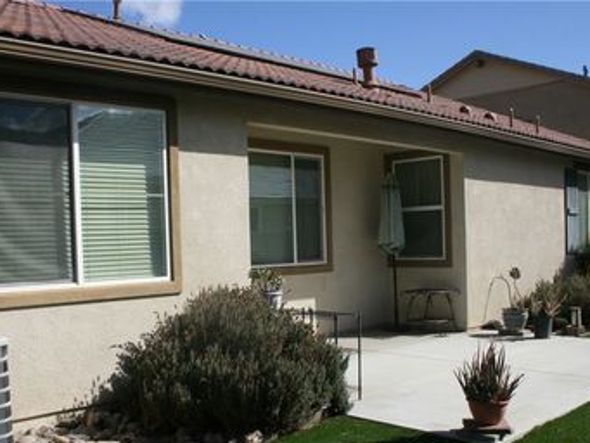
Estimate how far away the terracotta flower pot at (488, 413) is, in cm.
578.5
